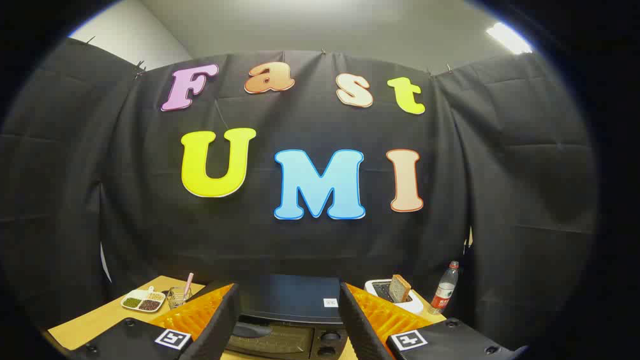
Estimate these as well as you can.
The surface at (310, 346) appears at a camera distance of 25.1 cm.
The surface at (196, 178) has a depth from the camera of 67.4 cm.
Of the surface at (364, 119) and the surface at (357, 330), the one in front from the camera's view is the surface at (357, 330).
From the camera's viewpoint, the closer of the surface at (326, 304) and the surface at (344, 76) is the surface at (326, 304).
